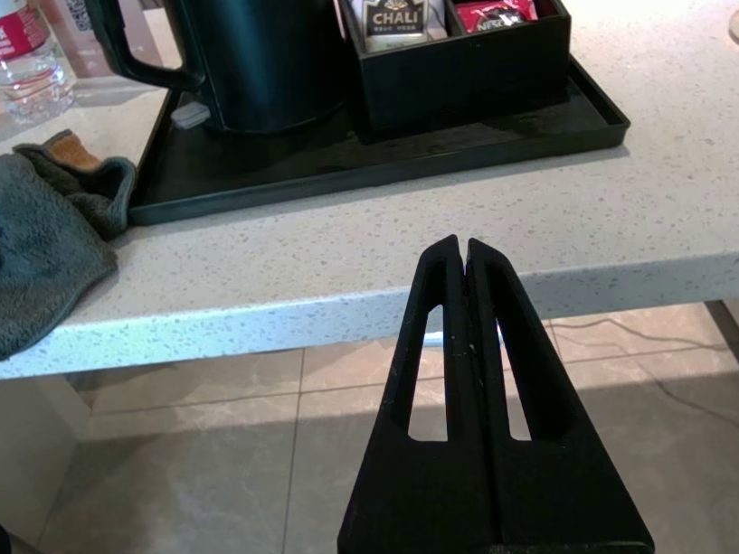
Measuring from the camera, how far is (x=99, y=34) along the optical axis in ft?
1.427

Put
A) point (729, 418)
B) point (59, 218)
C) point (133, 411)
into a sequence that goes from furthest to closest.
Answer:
point (133, 411)
point (729, 418)
point (59, 218)

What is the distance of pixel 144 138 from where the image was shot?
0.549 metres

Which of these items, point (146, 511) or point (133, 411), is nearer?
point (146, 511)

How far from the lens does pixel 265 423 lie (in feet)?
4.498

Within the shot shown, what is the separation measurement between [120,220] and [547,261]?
291 millimetres

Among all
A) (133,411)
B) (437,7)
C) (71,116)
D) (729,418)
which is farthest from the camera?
(133,411)

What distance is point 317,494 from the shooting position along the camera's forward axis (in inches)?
48.32

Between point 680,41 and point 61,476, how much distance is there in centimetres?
144.8

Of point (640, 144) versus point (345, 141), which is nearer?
point (640, 144)

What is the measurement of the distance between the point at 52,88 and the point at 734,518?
4.144 feet

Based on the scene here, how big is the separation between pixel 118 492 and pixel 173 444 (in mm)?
147

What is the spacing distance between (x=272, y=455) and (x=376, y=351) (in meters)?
0.346

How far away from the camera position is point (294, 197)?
43.7 cm

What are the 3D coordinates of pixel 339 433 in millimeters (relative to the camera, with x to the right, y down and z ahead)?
(-68, 350, 1318)

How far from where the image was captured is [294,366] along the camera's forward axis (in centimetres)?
146.7

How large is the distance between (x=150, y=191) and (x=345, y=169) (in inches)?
6.01

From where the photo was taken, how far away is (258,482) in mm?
1274

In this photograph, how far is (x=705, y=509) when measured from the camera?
105.9cm

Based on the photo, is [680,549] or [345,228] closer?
[345,228]

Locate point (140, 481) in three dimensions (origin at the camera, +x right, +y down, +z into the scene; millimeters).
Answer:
(-508, 454, 1326)

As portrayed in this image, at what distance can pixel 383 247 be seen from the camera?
387 millimetres

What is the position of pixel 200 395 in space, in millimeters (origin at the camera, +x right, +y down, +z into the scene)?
(-412, 289, 1457)
